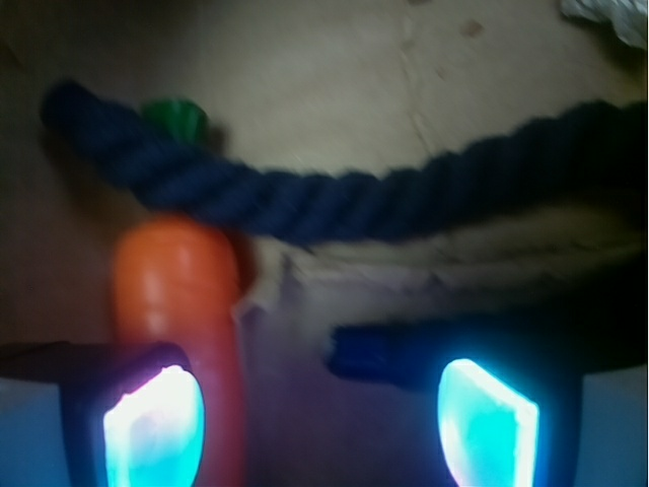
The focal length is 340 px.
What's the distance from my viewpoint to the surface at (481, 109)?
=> About 4.0 in
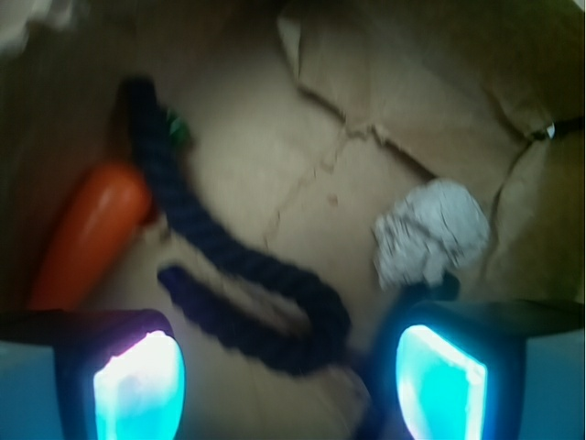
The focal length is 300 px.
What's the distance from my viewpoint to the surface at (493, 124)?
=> About 6.6 in
